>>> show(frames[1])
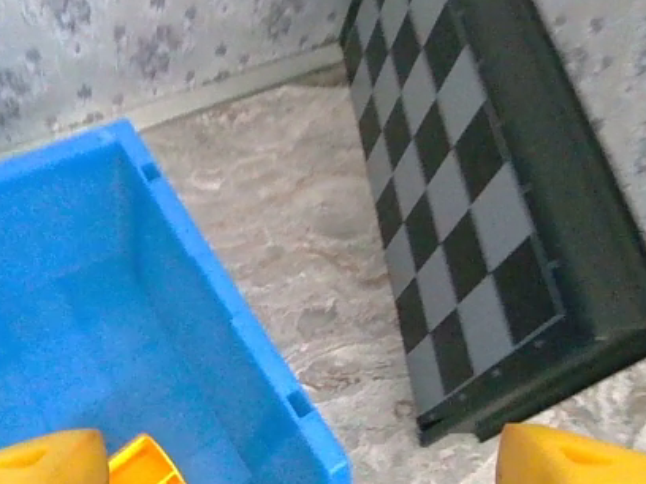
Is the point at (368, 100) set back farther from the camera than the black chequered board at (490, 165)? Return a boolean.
True

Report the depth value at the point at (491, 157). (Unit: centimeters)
Approx. 31.2 centimeters

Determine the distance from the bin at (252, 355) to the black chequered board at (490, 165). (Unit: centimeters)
Approx. 15.0 centimeters

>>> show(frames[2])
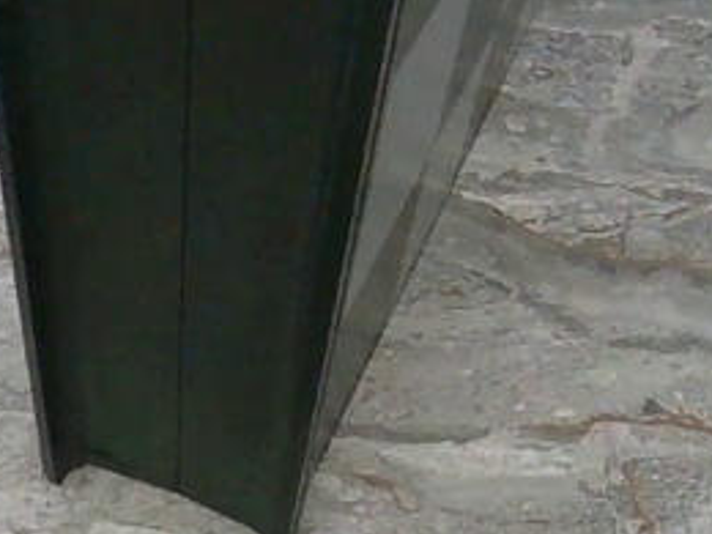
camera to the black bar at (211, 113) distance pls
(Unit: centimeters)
Approx. 11.3 centimeters

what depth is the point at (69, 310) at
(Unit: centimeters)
Approx. 14.5 centimeters

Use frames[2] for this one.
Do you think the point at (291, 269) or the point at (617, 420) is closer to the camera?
The point at (291, 269)

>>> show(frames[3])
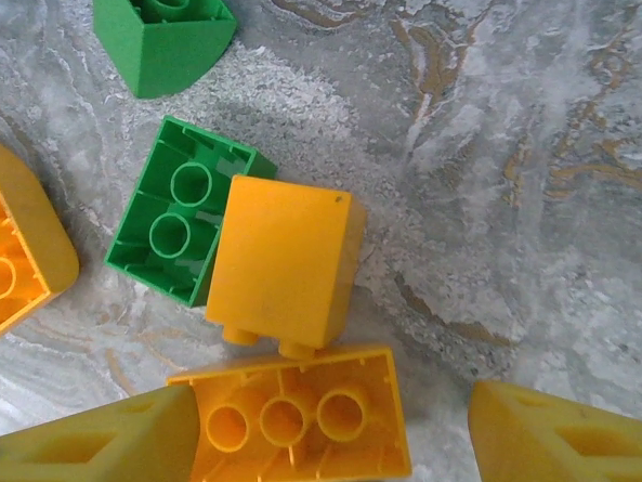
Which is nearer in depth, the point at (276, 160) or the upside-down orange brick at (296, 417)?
The upside-down orange brick at (296, 417)

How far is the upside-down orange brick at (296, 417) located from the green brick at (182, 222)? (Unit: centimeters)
Approx. 6.5 centimeters

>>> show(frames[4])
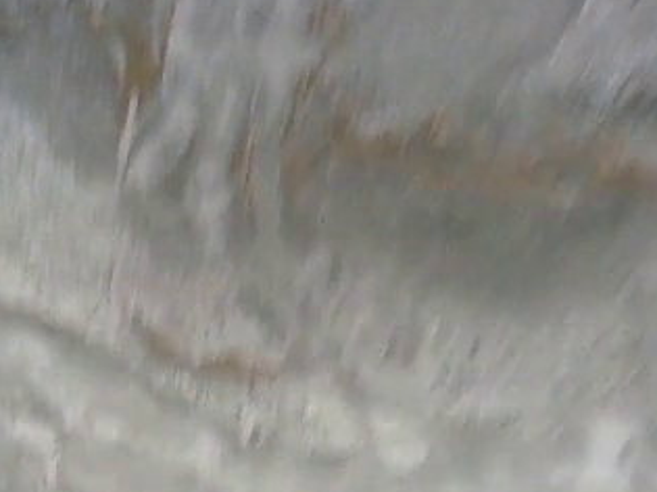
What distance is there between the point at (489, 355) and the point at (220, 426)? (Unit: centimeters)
Approx. 6.6 centimeters

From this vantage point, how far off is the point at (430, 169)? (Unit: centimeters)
Approx. 19.6 centimeters

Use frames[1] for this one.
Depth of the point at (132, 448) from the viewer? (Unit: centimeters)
Approx. 29.4 centimeters

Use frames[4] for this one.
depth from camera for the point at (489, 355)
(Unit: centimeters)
Approx. 18.7 centimeters

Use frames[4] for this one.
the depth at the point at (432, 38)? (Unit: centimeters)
Approx. 20.2 centimeters

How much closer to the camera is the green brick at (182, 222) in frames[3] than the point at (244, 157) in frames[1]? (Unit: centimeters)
34.1 centimeters

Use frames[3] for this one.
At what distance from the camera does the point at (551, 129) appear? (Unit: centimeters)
Approx. 12.3 centimeters

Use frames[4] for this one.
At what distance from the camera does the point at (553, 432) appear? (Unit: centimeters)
Approx. 18.2 centimeters

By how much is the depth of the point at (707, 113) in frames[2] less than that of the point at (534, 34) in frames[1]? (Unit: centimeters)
6.2 centimeters

